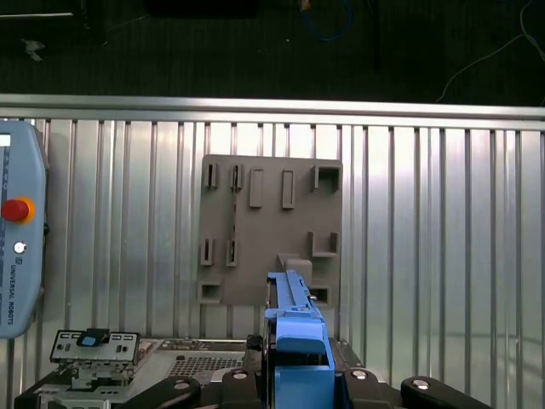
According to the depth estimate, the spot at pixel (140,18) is 130.4 centimetres from the camera.
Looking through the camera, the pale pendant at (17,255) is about 44.7 centimetres away.
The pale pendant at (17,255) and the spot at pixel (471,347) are 66.3 centimetres apart.
